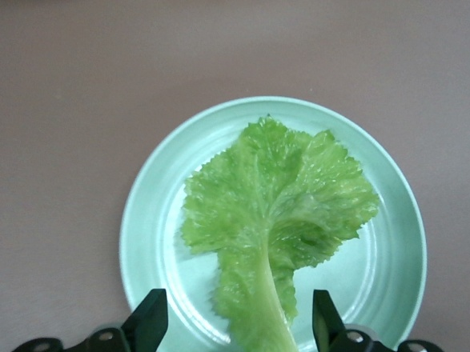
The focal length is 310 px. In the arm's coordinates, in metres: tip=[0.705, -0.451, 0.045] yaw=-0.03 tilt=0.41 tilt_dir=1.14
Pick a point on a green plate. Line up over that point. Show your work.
Green plate: at (388, 268)
Spot straight below the gripper: (234, 309)
Error right in the picture ≈ 0.110 m
Error up in the picture ≈ 0.024 m
Picture right, in the arm's axes = (cos(yaw), sin(yaw)) = (cos(-0.03), sin(-0.03)) = (1.000, -0.030)
Picture up, in the arm's axes = (-sin(yaw), cos(yaw)) = (0.030, 1.000)
Move = error right × picture right + error up × picture up = 0.110 × (1.000, -0.030) + 0.024 × (0.030, 1.000) = (0.111, 0.021) m
Target = tip + move = (0.705, -0.451) + (0.111, 0.021) = (0.816, -0.430) m
Distance to move = √(0.111² + 0.021²) = 0.113 m
Already lined up (within 0.02 m)? 0.113 ≥ 0.02, so no
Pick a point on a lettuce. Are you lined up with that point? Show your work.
Lettuce: at (271, 223)
Spot straight below the gripper: (234, 309)
Error right in the picture ≈ 0.023 m
Error up in the picture ≈ 0.053 m
Picture right, in the arm's axes = (cos(yaw), sin(yaw)) = (cos(-0.03), sin(-0.03)) = (1.000, -0.030)
Picture up, in the arm's axes = (-sin(yaw), cos(yaw)) = (0.030, 1.000)
Move = error right × picture right + error up × picture up = 0.023 × (1.000, -0.030) + 0.053 × (0.030, 1.000) = (0.025, 0.052) m
Target = tip + move = (0.705, -0.451) + (0.025, 0.052) = (0.730, -0.399) m
Distance to move = √(0.025² + 0.052²) = 0.058 m
Lined up (within 0.02 m)? 0.058 ≥ 0.02, so no
